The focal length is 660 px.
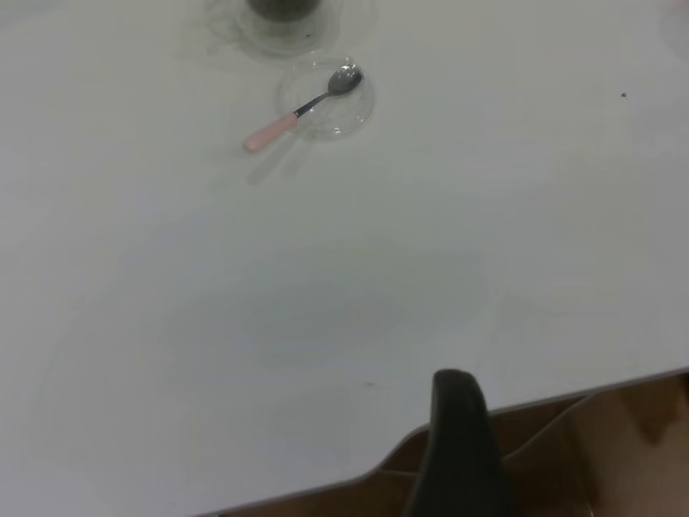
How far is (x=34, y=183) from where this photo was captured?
56.0cm

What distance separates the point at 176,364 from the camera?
0.491 meters

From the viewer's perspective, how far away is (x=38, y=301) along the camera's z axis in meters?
0.515

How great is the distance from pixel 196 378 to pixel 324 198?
178 millimetres

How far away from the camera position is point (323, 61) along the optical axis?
1.995 feet

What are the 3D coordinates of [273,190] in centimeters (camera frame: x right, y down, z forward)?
(-6.5, -6.4, 55.3)

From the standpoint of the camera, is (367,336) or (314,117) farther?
(314,117)

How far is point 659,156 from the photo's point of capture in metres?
0.557

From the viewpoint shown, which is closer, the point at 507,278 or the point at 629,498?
the point at 507,278

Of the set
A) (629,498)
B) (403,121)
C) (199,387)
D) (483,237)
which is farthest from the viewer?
(629,498)

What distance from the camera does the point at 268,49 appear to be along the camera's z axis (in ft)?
2.022

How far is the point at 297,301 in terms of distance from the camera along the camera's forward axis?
510 millimetres

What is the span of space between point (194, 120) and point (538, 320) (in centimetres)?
33.9

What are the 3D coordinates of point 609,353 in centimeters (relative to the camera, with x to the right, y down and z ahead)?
(18.9, 6.4, 48.8)

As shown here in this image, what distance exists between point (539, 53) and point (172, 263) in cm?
37.7

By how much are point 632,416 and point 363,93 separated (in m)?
1.057

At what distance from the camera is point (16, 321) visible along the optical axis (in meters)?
0.508

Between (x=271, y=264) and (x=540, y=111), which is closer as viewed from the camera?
(x=271, y=264)

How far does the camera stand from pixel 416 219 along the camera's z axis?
0.538 m

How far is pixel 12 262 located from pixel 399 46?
1.255 feet

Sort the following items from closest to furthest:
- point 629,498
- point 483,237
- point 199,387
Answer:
1. point 199,387
2. point 483,237
3. point 629,498

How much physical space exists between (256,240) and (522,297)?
0.214 meters

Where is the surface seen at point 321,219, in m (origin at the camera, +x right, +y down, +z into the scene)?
(-0.025, -0.039, 0.540)
